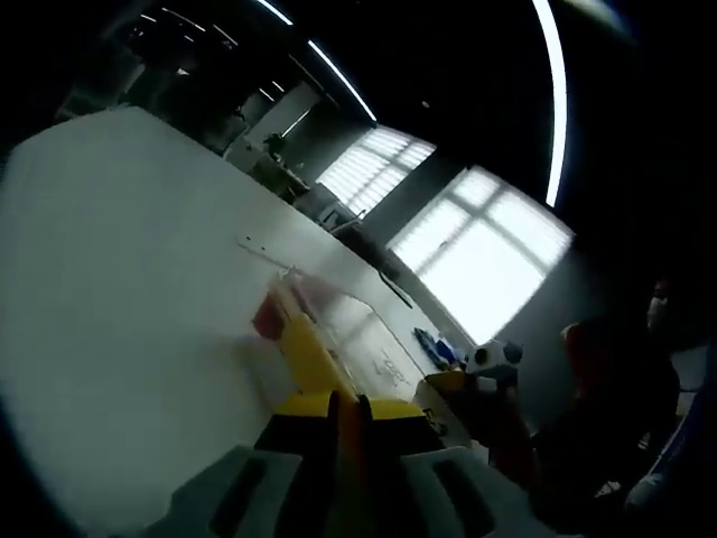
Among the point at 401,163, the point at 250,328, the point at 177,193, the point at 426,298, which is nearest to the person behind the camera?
the point at 250,328

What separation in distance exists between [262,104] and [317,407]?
602.5cm

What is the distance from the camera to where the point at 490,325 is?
2080mm

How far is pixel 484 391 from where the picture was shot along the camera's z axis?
22.1cm

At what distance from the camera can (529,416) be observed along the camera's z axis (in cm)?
151.5

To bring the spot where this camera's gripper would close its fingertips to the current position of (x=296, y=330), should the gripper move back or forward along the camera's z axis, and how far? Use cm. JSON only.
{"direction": "forward", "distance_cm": 2.4}

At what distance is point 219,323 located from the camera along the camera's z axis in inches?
8.13

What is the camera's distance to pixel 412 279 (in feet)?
8.901

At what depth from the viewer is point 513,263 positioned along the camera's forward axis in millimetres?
2119

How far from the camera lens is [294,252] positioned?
0.552 m

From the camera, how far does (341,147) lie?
4.380 m

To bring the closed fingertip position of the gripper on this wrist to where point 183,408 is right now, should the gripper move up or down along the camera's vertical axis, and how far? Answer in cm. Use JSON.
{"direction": "down", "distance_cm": 3.4}

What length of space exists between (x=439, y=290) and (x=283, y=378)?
2.487 m

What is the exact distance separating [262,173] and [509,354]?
361.6 centimetres

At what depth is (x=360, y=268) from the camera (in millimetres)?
1139

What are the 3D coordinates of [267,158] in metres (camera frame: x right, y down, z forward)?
(-1.274, -1.815, 2.920)

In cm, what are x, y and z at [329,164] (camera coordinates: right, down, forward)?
(-51.2, -241.1, 432.8)

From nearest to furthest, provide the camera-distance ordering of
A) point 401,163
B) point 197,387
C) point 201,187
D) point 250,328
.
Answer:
1. point 197,387
2. point 250,328
3. point 201,187
4. point 401,163

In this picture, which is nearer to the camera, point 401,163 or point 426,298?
point 426,298

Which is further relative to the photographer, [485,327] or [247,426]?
[485,327]

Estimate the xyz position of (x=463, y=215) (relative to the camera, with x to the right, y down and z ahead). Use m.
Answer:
(1.322, -0.839, 2.616)

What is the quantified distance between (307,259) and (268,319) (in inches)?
16.91

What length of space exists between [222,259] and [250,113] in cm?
563.6

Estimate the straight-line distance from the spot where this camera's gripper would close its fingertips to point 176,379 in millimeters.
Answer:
129

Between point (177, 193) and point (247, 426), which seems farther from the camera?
point (177, 193)

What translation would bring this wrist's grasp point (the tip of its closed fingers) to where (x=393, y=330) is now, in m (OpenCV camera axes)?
(0.123, 0.094, 0.608)

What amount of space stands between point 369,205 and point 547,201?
97.98 inches
